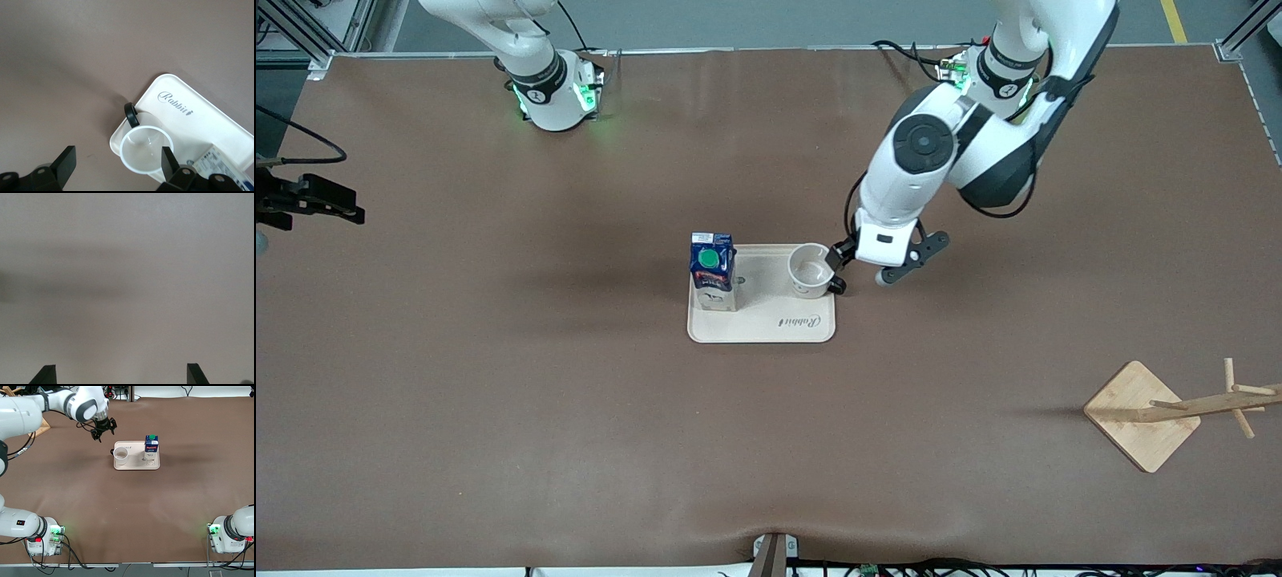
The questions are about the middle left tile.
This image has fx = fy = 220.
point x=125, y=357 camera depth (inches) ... 25.7
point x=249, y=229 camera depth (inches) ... 21.3
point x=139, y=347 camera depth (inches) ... 25.3
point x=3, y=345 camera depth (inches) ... 25.8
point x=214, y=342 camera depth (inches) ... 24.9
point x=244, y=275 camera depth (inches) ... 22.6
